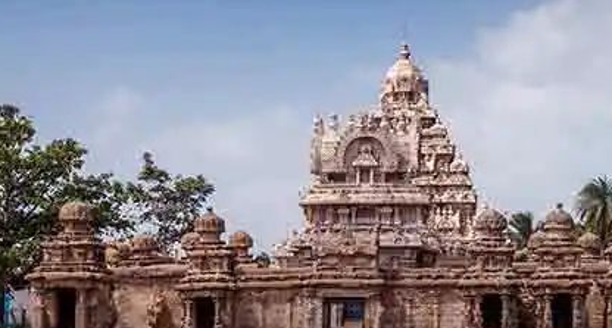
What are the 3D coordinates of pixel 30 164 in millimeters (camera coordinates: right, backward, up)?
(-8474, -48746, 6)

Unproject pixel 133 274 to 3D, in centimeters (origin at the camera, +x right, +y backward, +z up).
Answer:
(-450, -4126, -288)

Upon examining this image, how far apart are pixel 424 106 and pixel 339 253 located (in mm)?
21263

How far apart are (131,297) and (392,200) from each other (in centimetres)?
1381

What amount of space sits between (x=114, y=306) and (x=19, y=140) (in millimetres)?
9825

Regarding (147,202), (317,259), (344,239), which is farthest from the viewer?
(147,202)

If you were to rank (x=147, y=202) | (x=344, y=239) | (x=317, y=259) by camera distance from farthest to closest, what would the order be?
1. (x=147, y=202)
2. (x=344, y=239)
3. (x=317, y=259)

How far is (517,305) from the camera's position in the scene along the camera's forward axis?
39291 millimetres

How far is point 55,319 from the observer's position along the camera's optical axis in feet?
135

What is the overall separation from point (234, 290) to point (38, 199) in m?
11.6

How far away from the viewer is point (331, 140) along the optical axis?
56975 mm

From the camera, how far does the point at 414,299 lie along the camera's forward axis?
39.5m

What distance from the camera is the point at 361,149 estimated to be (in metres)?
54.9

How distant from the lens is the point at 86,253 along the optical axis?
41252mm

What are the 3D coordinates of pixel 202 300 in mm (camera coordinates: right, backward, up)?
(-2618, -39940, -3462)

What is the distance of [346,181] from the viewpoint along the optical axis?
2155 inches

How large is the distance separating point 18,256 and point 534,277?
16361 mm

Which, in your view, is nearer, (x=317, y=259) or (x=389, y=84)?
(x=317, y=259)

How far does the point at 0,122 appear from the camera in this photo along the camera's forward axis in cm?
4928

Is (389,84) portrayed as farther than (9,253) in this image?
Yes

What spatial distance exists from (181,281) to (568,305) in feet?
32.1

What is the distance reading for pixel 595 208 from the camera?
64.3 m

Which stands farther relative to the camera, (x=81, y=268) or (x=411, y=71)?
(x=411, y=71)
